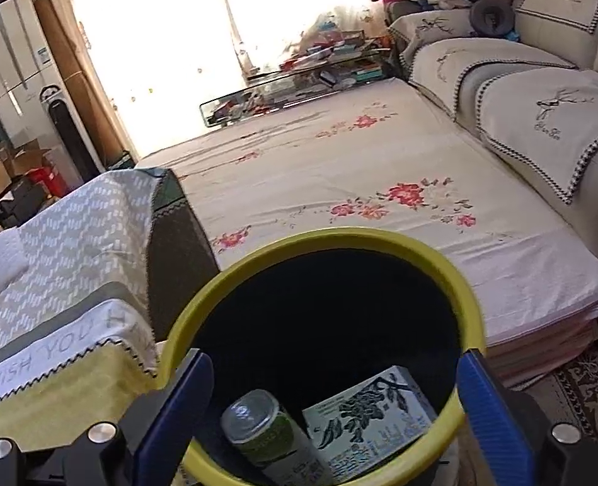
From the viewpoint of this photo, the point at 380,262 is 1 foot away.
The distance between the lens and the point at 181,76 is 8 feet.
The actual distance between the point at 92,146 and the point at 369,164 is close to 7 feet.
Comparing how far the point at 230,121 and the point at 413,225 are from the camera, the farther is the point at 230,121.
In camera coordinates, the point at 80,100 has a depth of 8 feet.
Comparing how far the point at 92,146 and the point at 369,164 are from the camera, the farther is the point at 92,146.
